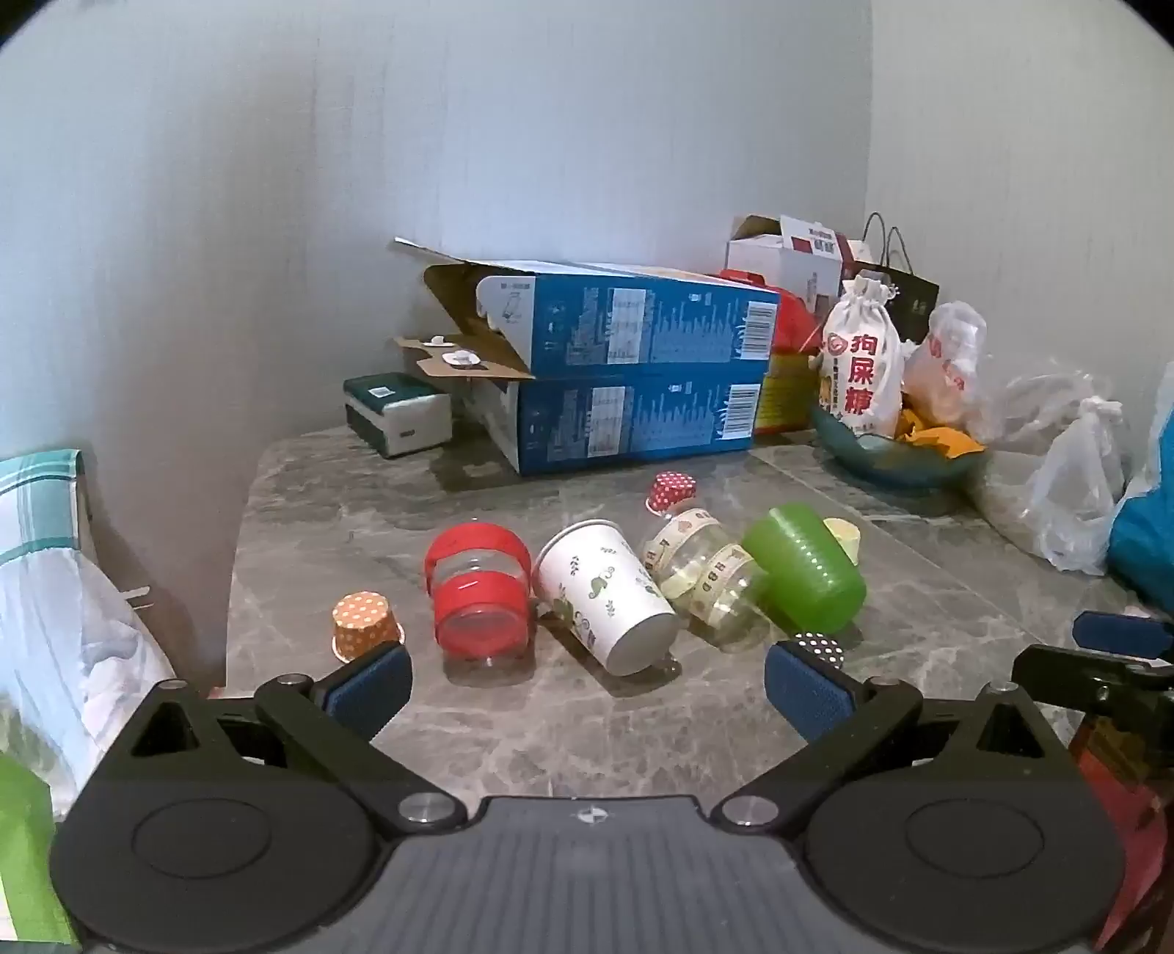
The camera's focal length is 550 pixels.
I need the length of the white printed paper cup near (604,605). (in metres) 0.10 metres.
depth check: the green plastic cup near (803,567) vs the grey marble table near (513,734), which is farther The green plastic cup.
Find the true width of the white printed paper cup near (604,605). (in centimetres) 6 centimetres.
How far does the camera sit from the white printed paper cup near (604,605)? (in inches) 12 inches.
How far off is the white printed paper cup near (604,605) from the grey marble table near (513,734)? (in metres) 0.09 metres.
